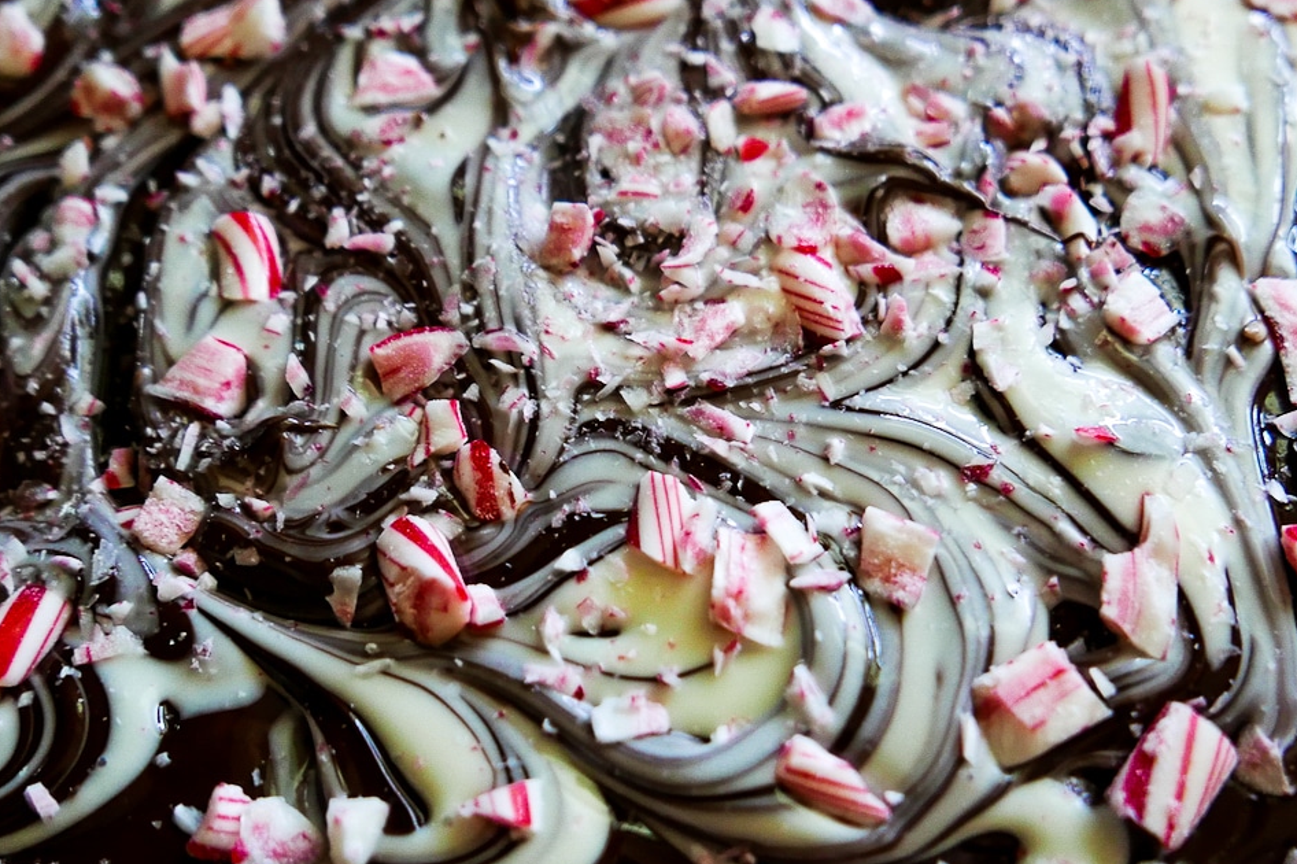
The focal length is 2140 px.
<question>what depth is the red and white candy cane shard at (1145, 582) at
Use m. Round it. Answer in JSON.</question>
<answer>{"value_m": 0.21}</answer>
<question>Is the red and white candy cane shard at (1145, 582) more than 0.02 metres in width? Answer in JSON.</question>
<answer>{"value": false}</answer>
